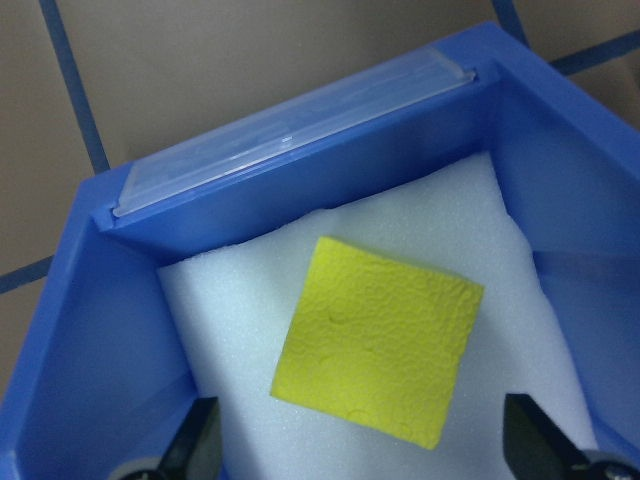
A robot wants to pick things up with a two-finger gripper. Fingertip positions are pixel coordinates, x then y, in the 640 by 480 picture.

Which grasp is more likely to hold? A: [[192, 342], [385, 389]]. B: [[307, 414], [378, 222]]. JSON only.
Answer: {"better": "B", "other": "finger_hits_object"}

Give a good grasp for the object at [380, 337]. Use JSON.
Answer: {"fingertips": [[276, 297], [473, 359]]}

